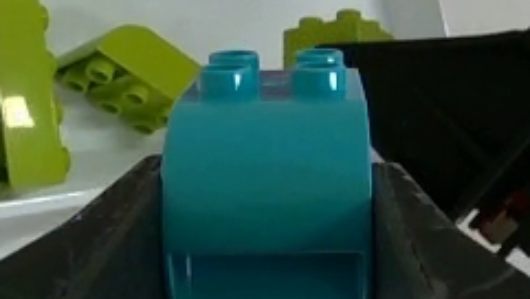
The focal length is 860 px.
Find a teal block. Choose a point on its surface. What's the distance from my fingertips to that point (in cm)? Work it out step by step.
Where the fingertips would meet: pixel (285, 178), depth ≈ 14.9 cm
Teal block: pixel (267, 154), depth ≈ 13.1 cm
Ahead = object depth - fingertip depth = 13.1 - 14.9 = -1.8 cm
Right of the fingertips ≈ -0.2 cm
Down from the fingertips ≈ -0.6 cm
Straight-line distance = √(ahead² + right² + down²) = √((-1.8)² + (-0.2)² + (-0.6)²) = 1.9 cm
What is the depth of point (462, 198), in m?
0.259
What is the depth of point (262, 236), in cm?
13.0
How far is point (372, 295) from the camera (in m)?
0.135
